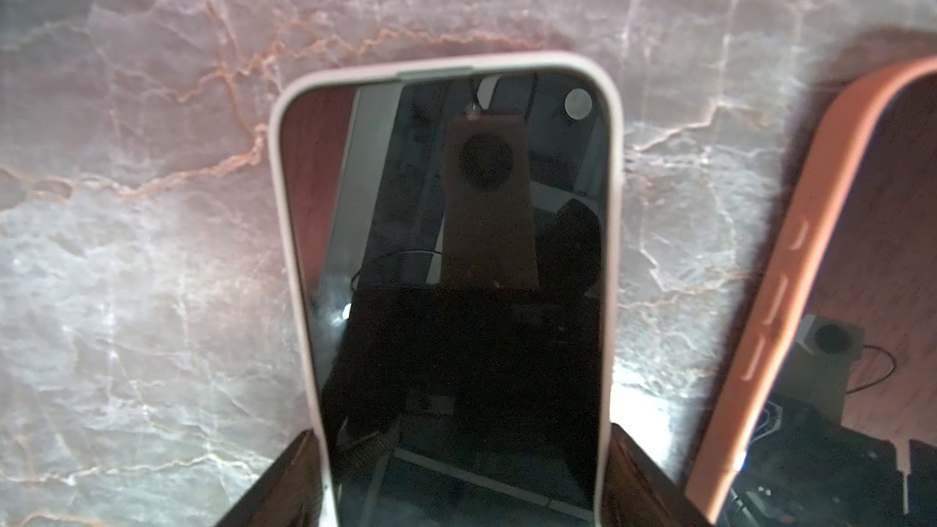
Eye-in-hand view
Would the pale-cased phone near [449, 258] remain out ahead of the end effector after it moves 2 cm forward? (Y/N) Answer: N.
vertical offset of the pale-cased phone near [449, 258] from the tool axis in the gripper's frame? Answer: Up 4.8 cm.
